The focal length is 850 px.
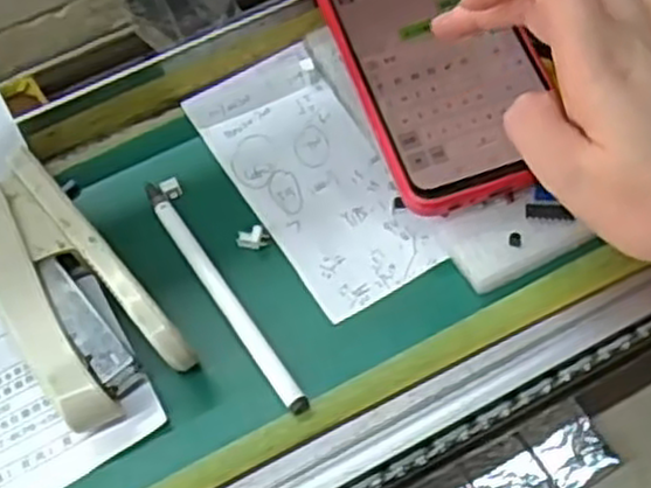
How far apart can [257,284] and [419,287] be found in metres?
0.066

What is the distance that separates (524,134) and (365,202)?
0.090 metres

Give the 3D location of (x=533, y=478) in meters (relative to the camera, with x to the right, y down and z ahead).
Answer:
(0.099, 0.112, 0.402)

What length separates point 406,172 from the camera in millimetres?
339

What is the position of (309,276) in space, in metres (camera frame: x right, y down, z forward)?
(-0.007, 0.013, 0.349)

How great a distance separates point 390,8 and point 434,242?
0.106 m

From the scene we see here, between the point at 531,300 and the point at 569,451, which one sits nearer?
the point at 531,300

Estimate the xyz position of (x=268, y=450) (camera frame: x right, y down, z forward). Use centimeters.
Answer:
(-2.1, 7.5, 30.8)

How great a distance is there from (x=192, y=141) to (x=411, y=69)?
0.106 m

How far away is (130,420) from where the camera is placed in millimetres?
322

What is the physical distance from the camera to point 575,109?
284 mm

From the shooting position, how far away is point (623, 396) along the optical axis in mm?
425

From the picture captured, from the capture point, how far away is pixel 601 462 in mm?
398

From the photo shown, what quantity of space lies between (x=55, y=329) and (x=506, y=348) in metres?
0.170

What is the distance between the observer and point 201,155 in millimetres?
387

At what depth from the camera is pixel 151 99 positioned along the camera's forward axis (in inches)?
15.59

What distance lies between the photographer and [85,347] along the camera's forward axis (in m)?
0.318

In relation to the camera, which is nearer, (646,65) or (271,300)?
(646,65)

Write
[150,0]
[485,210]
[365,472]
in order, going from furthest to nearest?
[150,0]
[485,210]
[365,472]

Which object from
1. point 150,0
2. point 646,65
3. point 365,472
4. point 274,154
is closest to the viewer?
point 646,65

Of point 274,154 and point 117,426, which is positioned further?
point 274,154

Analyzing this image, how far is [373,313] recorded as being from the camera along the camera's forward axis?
338 millimetres

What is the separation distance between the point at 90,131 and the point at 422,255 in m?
0.162
